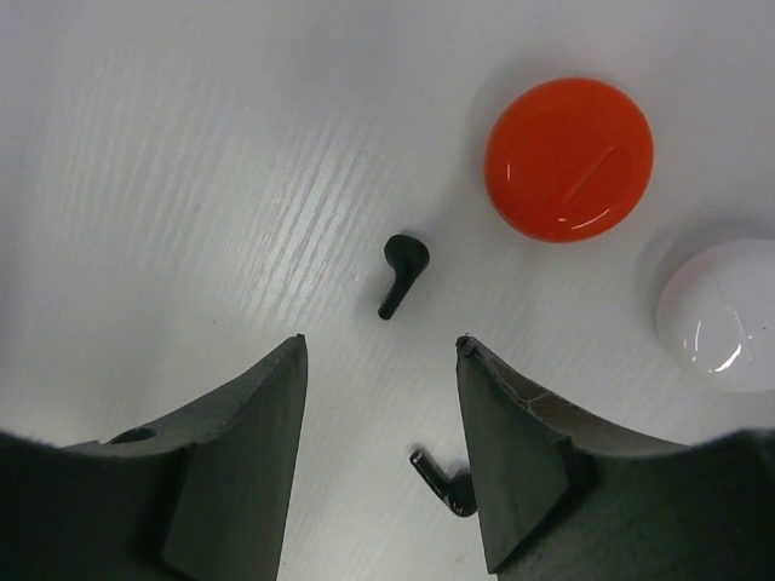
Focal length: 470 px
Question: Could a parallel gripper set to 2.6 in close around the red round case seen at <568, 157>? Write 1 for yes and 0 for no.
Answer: 1

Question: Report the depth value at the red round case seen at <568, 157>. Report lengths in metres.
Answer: ~0.140 m

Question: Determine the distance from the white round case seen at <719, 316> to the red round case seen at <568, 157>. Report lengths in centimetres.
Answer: ~6.8 cm

